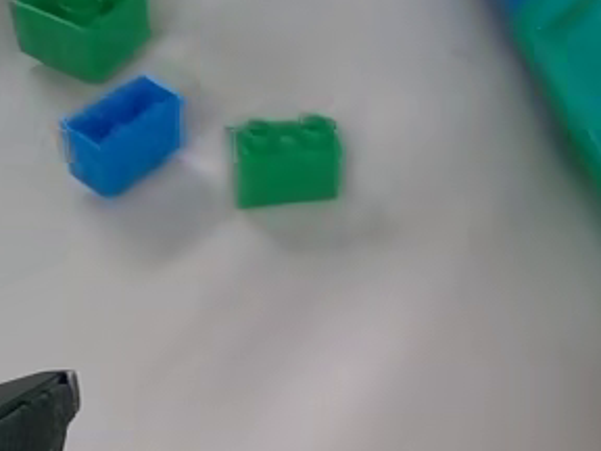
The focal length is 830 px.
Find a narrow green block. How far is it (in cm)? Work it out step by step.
Location: (289, 161)
Edges: (234, 165), (341, 156)
Apparent size = √((341 - 234)² + (165 - 156)²) = 107 px
Actual size ≈ 3.1 cm
Distance from the camera = focal length × actual size / apparent size = 830 × 3.1 / 107 = 24.0 cm
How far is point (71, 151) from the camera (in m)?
0.236
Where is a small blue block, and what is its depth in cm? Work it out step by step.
Location: (128, 132)
Edges: (70, 168), (182, 104)
Apparent size = √((182 - 70)² + (168 - 104)²) = 129 px
Actual size ≈ 3.8 cm
Distance from the camera = focal length × actual size / apparent size = 830 × 3.8 / 129 = 24.4 cm
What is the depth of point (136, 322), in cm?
21.9
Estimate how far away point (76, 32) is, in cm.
26.0
